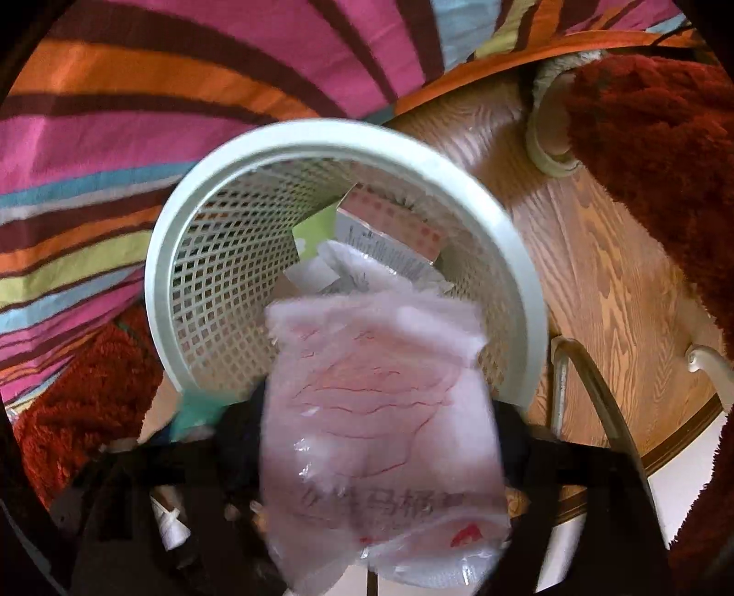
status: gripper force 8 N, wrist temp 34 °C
<question>Is the distance from the camera to the spot at pixel 291,137 smaller than the distance from the camera to the spot at pixel 451,277? Return a boolean.</question>
<answer>true</answer>
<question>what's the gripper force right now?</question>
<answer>the gripper force is 8 N.</answer>
<question>Looking at this photo, what's the depth of the spot at pixel 268,84? Roughly is fine. Don't use digits.</question>
<answer>nine centimetres</answer>
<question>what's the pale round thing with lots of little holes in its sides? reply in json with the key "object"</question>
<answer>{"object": "plastic basket"}</answer>
<question>How far back from the spot at pixel 517,296 is the round brown wood-grain tabletop @ 597,256 along the optical axis? Roughly is fine. Don't use digits.</question>
<answer>eighteen centimetres</answer>
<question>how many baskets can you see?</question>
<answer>just one</answer>
<question>Depth estimate for the spot at pixel 286,388, please. Roughly is fine. Don't use digits.</question>
<answer>eight centimetres</answer>
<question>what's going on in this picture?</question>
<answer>a gripper is holding a pinkish plastic packet over a basket with a few things in it, with colorful striped fabric and a wood-grain surface around it.</answer>
